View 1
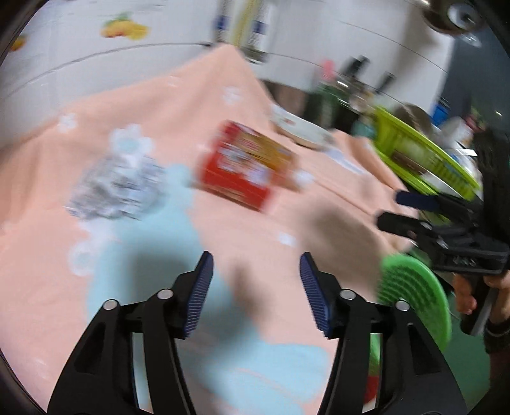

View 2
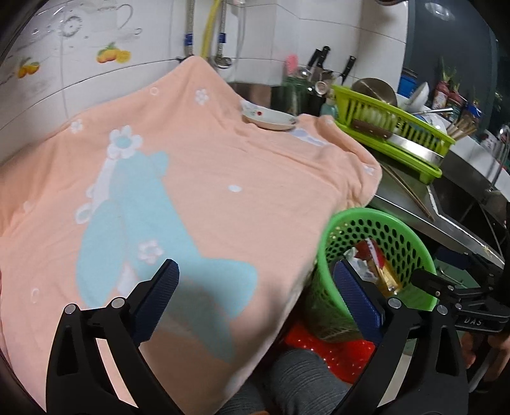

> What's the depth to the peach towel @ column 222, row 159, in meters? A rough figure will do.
0.40 meters
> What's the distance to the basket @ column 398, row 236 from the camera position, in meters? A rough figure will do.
0.35 meters
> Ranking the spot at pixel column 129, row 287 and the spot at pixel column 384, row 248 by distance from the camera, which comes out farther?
the spot at pixel column 384, row 248
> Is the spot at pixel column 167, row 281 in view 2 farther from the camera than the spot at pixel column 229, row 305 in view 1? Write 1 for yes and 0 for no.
0
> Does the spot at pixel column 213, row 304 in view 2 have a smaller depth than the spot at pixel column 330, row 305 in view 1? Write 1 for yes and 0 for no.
0
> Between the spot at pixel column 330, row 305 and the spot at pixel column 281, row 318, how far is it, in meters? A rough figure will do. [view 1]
0.14 meters
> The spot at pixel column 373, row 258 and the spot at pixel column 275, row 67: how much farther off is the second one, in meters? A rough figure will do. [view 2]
0.28 meters
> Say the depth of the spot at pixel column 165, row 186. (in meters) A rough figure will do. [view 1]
0.29 meters
